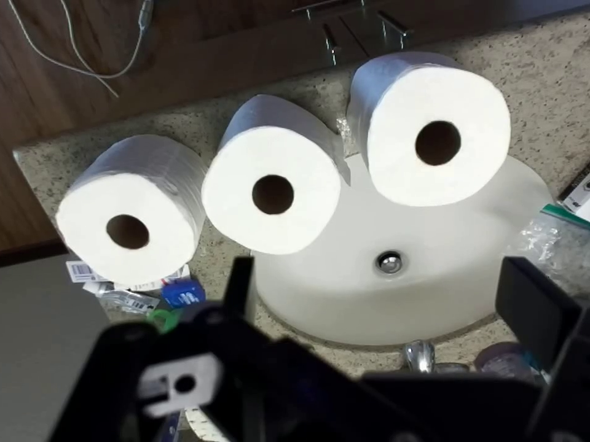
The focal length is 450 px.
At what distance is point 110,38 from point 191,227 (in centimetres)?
108.6

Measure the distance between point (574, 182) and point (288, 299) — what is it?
40.9 centimetres

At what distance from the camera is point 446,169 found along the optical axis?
422 millimetres

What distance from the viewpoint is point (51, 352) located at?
1.113 m

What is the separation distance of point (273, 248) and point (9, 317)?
117.2 centimetres

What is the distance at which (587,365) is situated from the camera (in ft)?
0.296

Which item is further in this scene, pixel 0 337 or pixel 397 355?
pixel 0 337

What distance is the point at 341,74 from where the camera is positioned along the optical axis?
48.9 cm

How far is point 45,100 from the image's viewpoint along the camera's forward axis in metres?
1.389

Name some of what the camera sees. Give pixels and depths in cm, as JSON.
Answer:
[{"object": "countertop", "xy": [572, 79], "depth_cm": 49.7}]

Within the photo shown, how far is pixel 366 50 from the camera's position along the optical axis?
57.6 cm

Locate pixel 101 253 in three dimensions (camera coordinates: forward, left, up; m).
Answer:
(0.466, 0.201, -0.034)

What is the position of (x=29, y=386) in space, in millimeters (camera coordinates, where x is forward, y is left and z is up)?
(1027, 607, -380)

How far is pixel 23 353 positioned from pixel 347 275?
0.925 meters

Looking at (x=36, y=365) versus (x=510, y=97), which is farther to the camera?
(x=36, y=365)

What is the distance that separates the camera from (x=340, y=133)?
20.53 inches

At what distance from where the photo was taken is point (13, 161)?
4.903ft

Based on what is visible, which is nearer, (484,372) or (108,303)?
(108,303)
